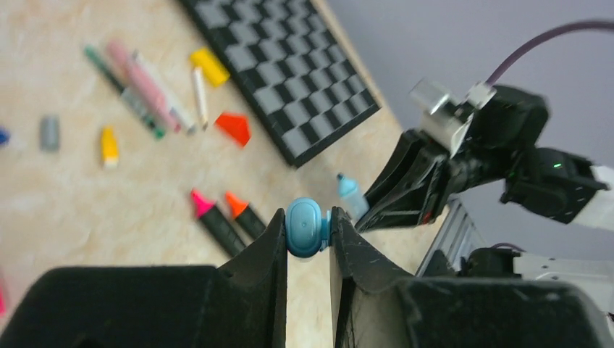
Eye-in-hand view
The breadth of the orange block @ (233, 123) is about three centimetres.
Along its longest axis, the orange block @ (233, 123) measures five centimetres.
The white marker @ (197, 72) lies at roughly forty centimetres from the camera.
